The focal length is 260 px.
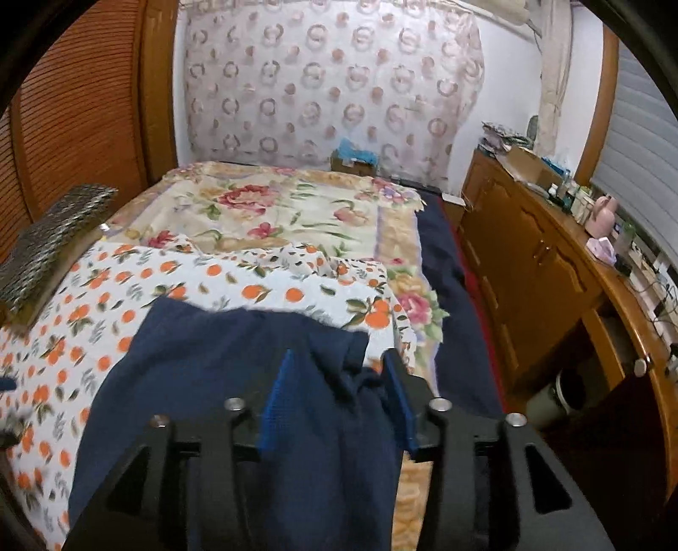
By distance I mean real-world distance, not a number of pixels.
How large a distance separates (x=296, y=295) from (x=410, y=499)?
375mm

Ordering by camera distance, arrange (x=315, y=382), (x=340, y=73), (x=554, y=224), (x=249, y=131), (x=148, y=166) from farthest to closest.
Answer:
(x=249, y=131)
(x=340, y=73)
(x=148, y=166)
(x=554, y=224)
(x=315, y=382)

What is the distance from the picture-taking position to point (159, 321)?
0.826ft

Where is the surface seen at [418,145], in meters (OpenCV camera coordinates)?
(0.584, -1.031, 1.628)

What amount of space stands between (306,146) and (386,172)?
0.628 meters

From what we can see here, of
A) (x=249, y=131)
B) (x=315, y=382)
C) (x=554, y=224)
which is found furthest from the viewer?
(x=249, y=131)

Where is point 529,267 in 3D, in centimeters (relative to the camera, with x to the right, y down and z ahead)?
(93.4, -10.7, 102.9)

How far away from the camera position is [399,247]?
887 millimetres

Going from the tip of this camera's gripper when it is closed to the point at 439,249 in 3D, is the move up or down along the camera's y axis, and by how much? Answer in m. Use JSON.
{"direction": "up", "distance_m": 0.184}

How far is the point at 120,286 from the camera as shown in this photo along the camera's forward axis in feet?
0.988

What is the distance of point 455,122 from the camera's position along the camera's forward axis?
57.02 inches

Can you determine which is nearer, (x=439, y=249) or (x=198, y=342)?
(x=198, y=342)

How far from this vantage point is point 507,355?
1109 millimetres

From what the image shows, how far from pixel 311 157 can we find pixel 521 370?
1.933 metres

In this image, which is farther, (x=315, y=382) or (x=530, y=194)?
(x=530, y=194)

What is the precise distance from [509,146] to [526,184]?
0.381 meters

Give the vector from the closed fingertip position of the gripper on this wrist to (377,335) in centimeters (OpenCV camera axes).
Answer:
(4.6, 1.6, 17.1)

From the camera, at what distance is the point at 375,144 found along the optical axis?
1686 millimetres

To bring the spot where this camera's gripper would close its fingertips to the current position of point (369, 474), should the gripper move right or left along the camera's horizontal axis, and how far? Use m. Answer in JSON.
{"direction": "right", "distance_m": 0.027}

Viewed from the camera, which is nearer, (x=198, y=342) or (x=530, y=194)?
(x=198, y=342)

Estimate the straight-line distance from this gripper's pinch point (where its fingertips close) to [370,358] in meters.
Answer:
0.155

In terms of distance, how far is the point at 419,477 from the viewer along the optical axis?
1.148ft

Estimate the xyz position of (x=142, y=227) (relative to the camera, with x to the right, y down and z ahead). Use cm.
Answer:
(-73.6, -23.3, 78.2)

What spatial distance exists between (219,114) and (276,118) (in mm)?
483

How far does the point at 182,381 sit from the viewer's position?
0.700 ft

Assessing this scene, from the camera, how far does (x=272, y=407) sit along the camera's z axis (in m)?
0.081

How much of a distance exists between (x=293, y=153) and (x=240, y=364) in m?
1.921
